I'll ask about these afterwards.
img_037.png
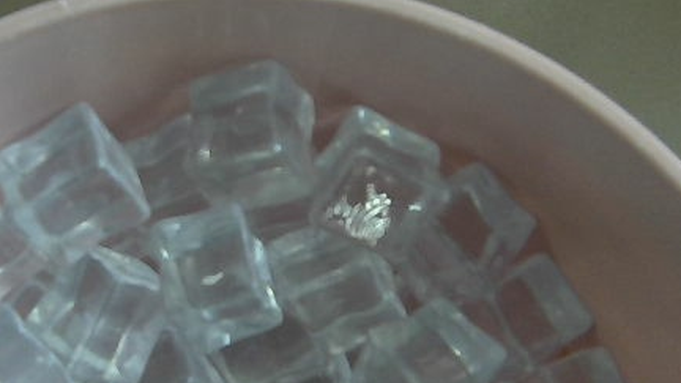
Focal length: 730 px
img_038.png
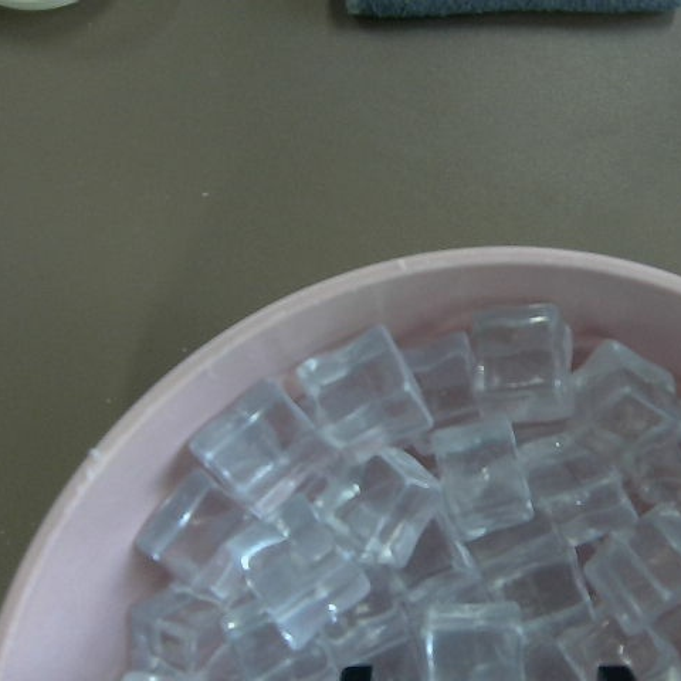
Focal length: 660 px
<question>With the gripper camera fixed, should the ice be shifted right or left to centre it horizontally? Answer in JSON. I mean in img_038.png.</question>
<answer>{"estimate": "left"}</answer>
